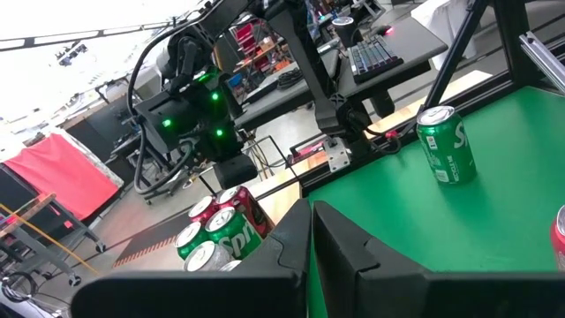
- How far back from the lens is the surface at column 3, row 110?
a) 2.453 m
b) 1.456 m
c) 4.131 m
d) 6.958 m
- c)
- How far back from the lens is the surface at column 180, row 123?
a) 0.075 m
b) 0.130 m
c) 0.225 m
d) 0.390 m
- d)
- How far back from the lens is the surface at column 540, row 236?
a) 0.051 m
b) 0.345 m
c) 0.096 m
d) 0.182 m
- b)
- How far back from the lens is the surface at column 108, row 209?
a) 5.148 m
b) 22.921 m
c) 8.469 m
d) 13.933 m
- a)
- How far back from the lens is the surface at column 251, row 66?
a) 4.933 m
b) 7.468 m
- a)
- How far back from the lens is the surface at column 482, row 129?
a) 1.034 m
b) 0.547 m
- b)
